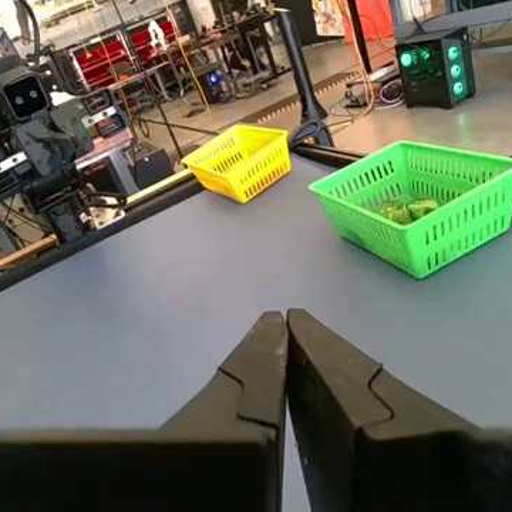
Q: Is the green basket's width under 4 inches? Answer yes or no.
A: no
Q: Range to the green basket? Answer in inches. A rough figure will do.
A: Looks like 18 inches.
